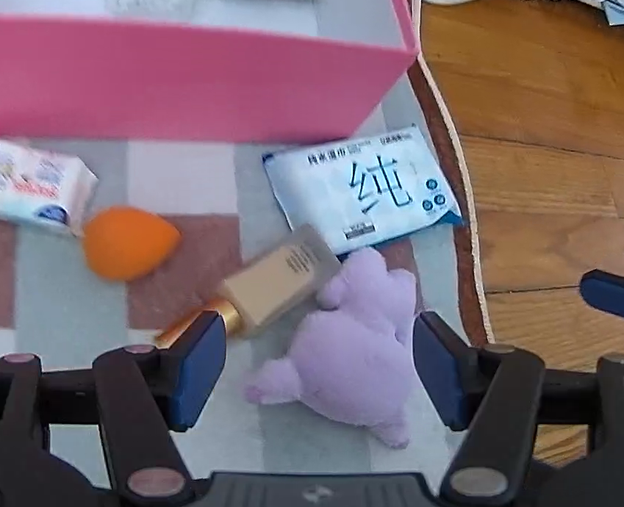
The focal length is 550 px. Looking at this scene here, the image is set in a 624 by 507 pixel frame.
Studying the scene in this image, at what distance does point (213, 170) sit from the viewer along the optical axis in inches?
13.32

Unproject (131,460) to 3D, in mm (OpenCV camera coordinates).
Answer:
(-24, 28, 67)

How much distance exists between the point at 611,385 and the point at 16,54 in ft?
0.883

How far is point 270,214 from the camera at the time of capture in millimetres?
343

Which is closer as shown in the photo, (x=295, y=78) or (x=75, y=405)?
(x=75, y=405)

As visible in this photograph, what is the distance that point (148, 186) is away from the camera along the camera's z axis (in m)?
0.319

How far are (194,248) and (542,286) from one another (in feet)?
0.887

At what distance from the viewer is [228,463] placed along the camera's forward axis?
28.3cm

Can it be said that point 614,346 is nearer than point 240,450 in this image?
No

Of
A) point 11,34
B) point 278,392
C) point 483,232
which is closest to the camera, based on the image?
point 11,34

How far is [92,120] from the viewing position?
295mm

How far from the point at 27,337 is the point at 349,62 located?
0.749 feet

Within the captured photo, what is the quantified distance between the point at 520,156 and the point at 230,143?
258mm

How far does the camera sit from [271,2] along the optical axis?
39.1 cm

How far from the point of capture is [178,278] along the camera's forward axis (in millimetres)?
307

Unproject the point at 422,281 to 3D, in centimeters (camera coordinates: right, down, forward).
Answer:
(7.4, 1.9, 36.7)

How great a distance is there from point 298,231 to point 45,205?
14.0 cm

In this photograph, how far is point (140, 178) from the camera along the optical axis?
12.52 inches

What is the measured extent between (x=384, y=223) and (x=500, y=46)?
28.2 cm

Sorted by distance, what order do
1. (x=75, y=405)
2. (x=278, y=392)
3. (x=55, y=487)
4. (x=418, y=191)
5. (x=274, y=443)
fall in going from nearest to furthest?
(x=55, y=487) < (x=75, y=405) < (x=278, y=392) < (x=274, y=443) < (x=418, y=191)

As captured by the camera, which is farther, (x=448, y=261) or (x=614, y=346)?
(x=614, y=346)

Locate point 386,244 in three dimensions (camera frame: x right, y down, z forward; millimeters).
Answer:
(50, -6, 365)

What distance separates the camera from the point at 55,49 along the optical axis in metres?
0.230
